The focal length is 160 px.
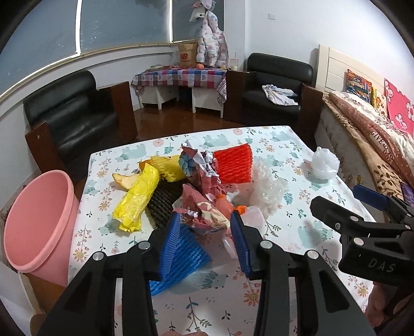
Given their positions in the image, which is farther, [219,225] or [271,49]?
[271,49]

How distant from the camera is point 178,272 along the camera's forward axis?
5.48 inches

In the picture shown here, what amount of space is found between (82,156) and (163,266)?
117.9cm

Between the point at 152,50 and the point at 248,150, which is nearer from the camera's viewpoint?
the point at 248,150

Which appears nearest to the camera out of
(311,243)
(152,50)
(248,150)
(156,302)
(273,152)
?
(156,302)

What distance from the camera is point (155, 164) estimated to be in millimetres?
222

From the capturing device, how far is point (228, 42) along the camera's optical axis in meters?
1.441

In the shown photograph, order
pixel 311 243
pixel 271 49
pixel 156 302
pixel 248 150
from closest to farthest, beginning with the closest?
pixel 156 302 < pixel 311 243 < pixel 248 150 < pixel 271 49

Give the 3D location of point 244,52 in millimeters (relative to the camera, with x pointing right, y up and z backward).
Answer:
(479, 1526, -1505)

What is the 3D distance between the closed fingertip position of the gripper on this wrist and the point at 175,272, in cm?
7.1

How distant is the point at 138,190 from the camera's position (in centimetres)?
18.9

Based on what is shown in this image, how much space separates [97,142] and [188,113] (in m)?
1.138

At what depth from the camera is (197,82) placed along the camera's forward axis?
4.844 ft

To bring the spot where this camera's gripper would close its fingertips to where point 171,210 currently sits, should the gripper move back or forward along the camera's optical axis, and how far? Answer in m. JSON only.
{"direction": "forward", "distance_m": 0.058}

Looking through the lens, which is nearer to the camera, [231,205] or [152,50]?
[231,205]

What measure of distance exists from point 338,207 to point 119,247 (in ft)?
0.774

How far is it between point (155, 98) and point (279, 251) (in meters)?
2.230

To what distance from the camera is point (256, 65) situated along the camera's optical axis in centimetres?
149.1

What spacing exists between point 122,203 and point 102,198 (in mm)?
87

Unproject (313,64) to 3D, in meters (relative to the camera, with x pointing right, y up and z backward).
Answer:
(1.308, 1.343, -1.240)

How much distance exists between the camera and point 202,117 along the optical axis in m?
1.704

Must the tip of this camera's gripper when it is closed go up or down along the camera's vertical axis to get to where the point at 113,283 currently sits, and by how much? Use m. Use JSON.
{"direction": "down", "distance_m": 0.020}

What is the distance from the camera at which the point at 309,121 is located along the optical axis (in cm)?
112.8

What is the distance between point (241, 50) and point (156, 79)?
3.642ft

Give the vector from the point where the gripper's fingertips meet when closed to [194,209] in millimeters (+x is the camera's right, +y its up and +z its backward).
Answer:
(-12, 0, -31)

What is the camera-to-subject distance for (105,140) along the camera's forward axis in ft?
3.320

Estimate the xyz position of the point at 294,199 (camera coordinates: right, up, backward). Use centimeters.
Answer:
(14.3, -3.9, -22.7)
